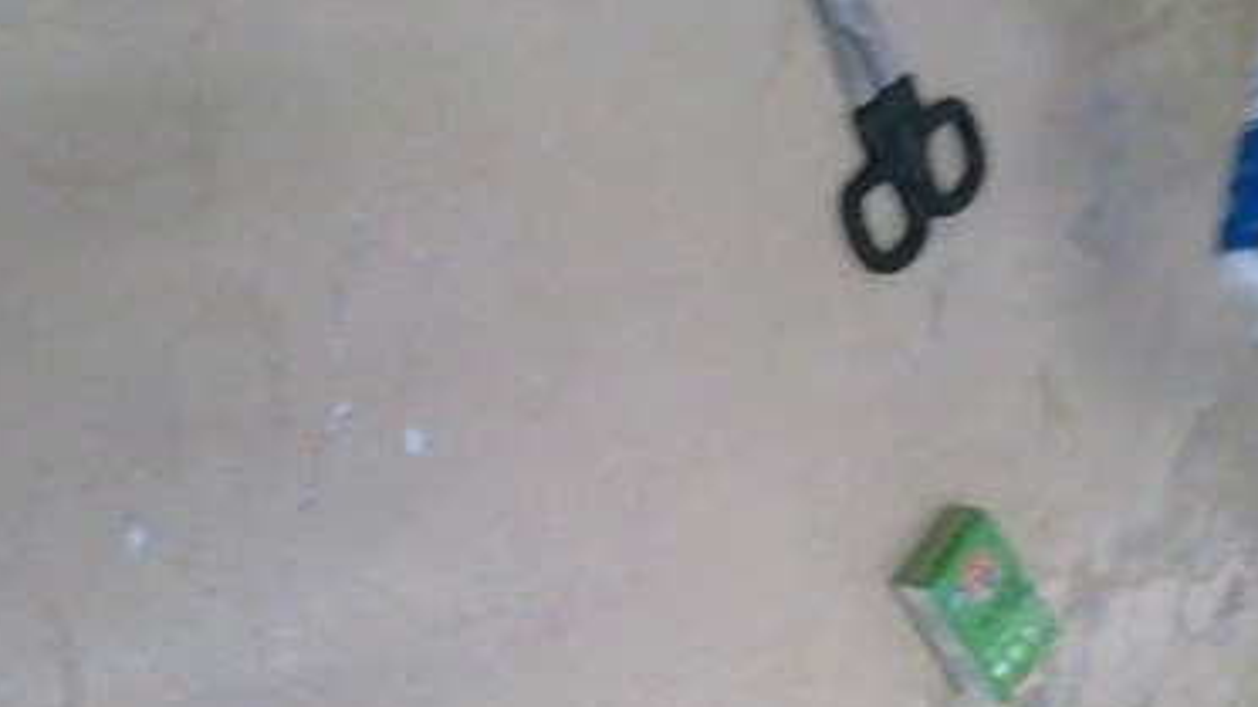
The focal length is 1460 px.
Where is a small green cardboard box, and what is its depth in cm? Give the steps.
Pixel: (968, 597)
Edges: (928, 636), (1022, 575)
Apparent size = sqrt((1022 - 928)**2 + (636 - 575)**2) = 112 px
Physical size ~ 3.7 cm
Distance = focal length * physical size / apparent size = 1460 * 3.7 / 112 = 48.2 cm
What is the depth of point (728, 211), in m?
0.395
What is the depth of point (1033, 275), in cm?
47.0
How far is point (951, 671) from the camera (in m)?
0.465
